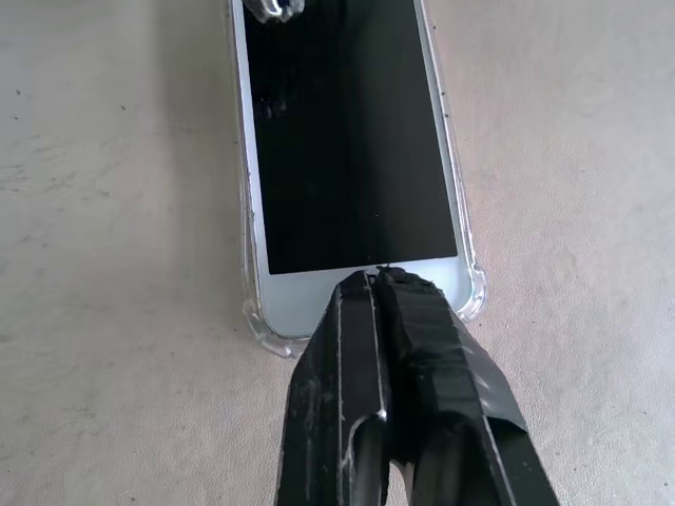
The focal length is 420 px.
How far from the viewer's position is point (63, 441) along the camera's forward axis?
0.091 meters

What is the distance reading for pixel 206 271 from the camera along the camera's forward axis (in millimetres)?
100

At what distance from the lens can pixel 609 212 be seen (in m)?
0.120

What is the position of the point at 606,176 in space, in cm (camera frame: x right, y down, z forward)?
(8.1, -2.3, 12.2)

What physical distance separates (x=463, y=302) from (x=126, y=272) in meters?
0.085

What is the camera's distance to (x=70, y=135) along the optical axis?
10.4 cm

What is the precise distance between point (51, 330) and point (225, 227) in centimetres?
4.6

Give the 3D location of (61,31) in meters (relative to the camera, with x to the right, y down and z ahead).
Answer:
(-0.071, -0.059, 0.109)

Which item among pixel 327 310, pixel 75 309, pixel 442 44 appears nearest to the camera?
pixel 327 310

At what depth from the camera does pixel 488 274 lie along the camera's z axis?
0.112 m

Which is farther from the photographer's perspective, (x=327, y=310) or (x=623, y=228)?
(x=623, y=228)

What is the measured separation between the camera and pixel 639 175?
0.123m

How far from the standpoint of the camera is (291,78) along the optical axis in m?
0.109

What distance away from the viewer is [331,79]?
11.1cm

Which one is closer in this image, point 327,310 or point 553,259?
point 327,310

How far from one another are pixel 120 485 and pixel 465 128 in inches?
4.90

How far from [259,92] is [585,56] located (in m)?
0.103
